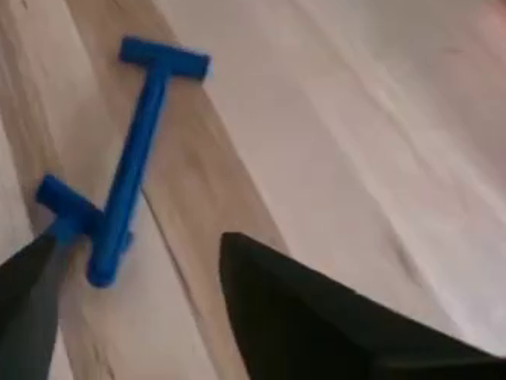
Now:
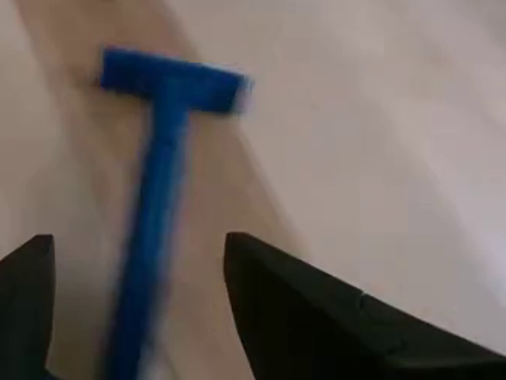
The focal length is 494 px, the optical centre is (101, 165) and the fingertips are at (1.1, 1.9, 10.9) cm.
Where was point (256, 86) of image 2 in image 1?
[214, 61]
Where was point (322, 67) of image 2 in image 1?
[258, 55]
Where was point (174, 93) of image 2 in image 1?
[162, 63]
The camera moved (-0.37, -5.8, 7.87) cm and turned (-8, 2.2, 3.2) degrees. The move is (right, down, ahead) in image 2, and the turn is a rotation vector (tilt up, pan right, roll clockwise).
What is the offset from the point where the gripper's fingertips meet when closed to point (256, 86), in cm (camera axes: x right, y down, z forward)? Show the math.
Match in image 1: (214, 61)
Lens distortion: small
With the camera's turn undone = (214, 61) rotated by (8, -2.2, -3.2) degrees = (190, -18)
Parallax in y = -18 − 86 = -104 px
Pixels from centre = -18 − 165 = -183 px
Depth = (focal length × move down − pixels from centre × move ahead) / parallax = (494 × (-5.8) − (-183) × 7.87) / (-104) = (-2865.2 − (-1440.21)) / (-104) = -1424.99 / (-104) = 13.7 cm
Right of the camera = (x − centre x) × depth / focal length = (256 − 101) × 13.7 / 494 = 4.3 cm
Down from the camera = (y − centre y) × depth / focal length = (86 − 165) × 13.7 / 494 = -2.2 cm
From the fingertips = (right, down, depth) − fingertips = (4.3, -2.2, 13.7) − (1.1, 1.9, 10.9) = (3.2, -4.1, 2.8) cm
Between the fingers? no
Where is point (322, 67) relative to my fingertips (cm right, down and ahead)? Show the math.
Match in image 1: (258, 55)
Lens distortion: small
With the camera's turn undone = (258, 55) rotated by (8, -2.2, -3.2) degrees = (235, -27)
Parallax in y = -27 − 67 = -94 px
Pixels from centre = -27 − 165 = -192 px
Depth = (focal length × move down − pixels from centre × move ahead) / parallax = (494 × (-5.8) − (-192) × 7.87) / (-94) = (-2865.2 − (-1511.04)) / (-94) = -1354.16 / (-94) = 14.4 cm
Right of the camera = (x − centre x) × depth / focal length = (322 − 101) × 14.4 / 494 = 6.4 cm
Down from the camera = (y − centre y) × depth / focal length = (67 − 165) × 14.4 / 494 = -2.9 cm
From the fingertips = (right, down, depth) − fingertips = (6.4, -2.9, 14.4) − (1.1, 1.9, 10.9) = (5.3, -4.8, 3.5) cm
Between the fingers? no
